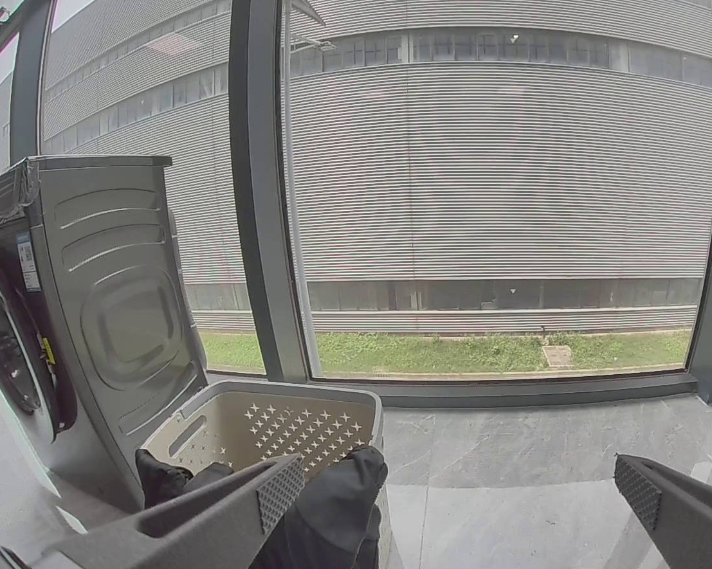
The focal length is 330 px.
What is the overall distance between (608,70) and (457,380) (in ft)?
3.64

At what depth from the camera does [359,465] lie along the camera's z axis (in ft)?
1.29

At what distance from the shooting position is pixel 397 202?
96.8cm

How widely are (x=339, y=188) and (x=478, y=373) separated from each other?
0.75m

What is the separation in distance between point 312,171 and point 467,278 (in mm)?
576

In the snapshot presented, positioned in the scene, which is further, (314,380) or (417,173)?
(314,380)

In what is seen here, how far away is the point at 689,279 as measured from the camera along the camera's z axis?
0.75 m

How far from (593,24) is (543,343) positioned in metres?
1.02

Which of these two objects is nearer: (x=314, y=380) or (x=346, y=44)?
(x=346, y=44)

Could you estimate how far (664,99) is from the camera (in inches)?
24.98

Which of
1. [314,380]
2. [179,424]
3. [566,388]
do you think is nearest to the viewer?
[179,424]

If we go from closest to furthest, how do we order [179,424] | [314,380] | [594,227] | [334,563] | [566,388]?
[334,563] → [179,424] → [594,227] → [566,388] → [314,380]

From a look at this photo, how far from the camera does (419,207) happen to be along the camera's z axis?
95.4 centimetres

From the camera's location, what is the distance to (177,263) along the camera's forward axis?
0.89m

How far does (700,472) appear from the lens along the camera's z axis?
0.48 metres

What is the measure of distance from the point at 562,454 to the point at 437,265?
26.08 inches

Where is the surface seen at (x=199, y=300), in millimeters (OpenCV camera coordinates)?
(-602, 59, 1280)

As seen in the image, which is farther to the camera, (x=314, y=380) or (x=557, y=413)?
(x=314, y=380)

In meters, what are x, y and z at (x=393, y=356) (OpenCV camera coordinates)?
(0.121, 0.245, 1.121)

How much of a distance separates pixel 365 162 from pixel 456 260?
39.8 centimetres

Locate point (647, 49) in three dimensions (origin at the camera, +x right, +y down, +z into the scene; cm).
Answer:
(80.0, -72.4, 60.7)

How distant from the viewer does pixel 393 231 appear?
99.5 cm

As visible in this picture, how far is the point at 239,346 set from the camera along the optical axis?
50.67 inches
